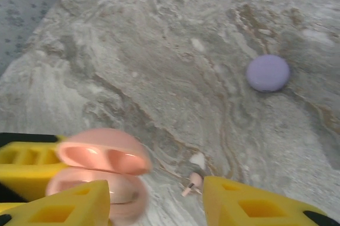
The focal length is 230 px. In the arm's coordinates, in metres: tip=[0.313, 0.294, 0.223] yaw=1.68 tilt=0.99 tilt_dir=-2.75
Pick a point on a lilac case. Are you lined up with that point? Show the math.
Lilac case: at (268, 72)
Where the gripper would land, going straight down: (227, 208)
Gap right in the image ≈ 0.078 m
Gap up in the image ≈ 0.148 m
Image right, in the arm's axes = (cos(yaw), sin(yaw)) = (cos(1.68), sin(1.68)) = (-0.109, 0.994)
Image up, in the arm's axes = (-sin(yaw), cos(yaw)) = (-0.994, -0.109)
Move = gap right * image right + gap up * image up = 0.078 * (-0.109, 0.994) + 0.148 * (-0.994, -0.109) = (-0.156, 0.061) m
New position = tip + move = (0.313, 0.294) + (-0.156, 0.061) = (0.157, 0.355) m
Distance to move = sqrt((-0.156)^2 + 0.061^2) = 0.168 m
Lined up (within 0.02 m)? 0.168 >= 0.02, so no
